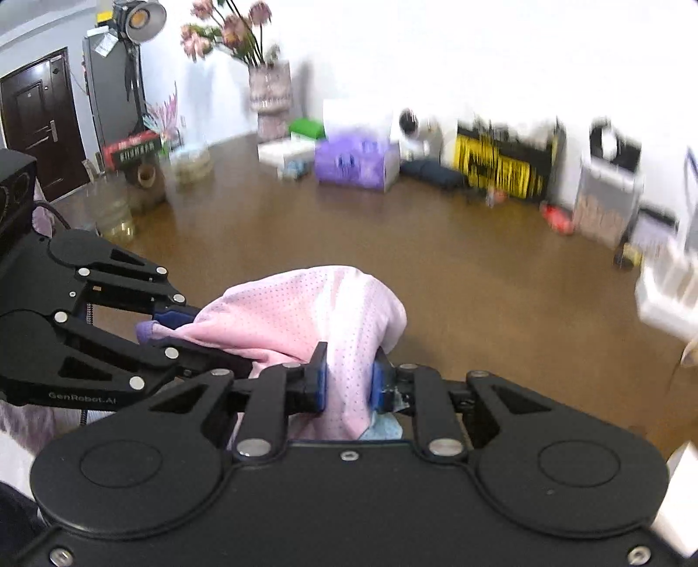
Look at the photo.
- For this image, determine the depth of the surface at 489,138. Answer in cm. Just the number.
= 51.4
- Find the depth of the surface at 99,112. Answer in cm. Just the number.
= 206.8
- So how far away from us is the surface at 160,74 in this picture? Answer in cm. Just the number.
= 175.7
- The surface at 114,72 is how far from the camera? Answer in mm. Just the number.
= 1982
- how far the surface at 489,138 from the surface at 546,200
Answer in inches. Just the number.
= 6.2
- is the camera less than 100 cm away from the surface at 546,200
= yes
